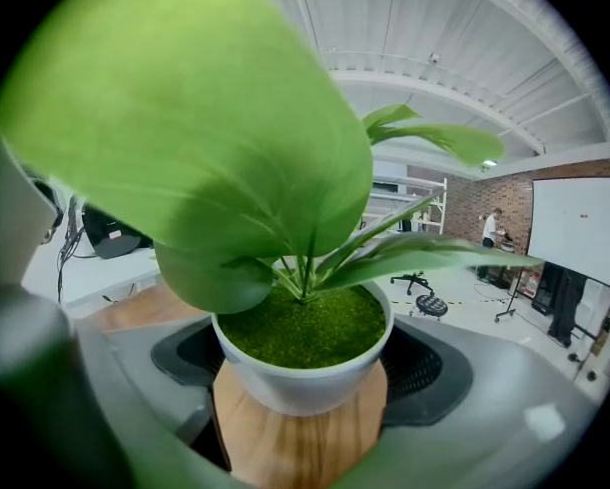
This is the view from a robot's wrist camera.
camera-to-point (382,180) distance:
2.99 m
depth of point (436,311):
1.08 m
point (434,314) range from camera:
1.06 m
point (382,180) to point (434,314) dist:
2.87 m
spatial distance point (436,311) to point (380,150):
3.44 m
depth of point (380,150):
2.98 m
